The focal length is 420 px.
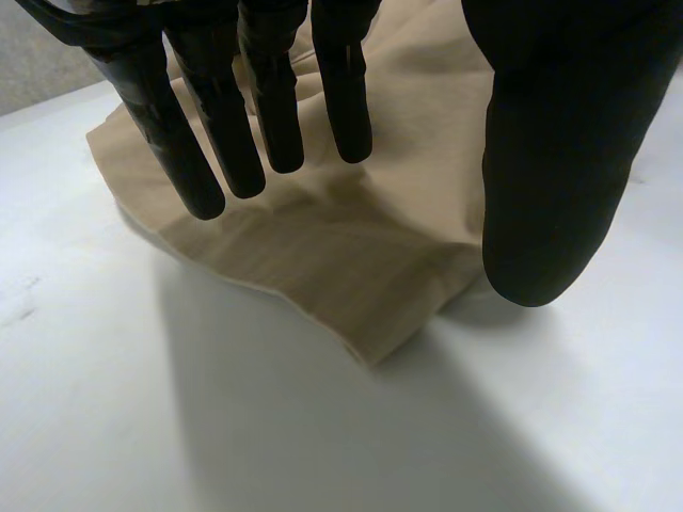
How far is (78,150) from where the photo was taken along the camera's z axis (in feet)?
1.55

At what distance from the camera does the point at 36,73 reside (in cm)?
58.9

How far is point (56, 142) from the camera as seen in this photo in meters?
0.50

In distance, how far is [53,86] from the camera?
1.978 ft
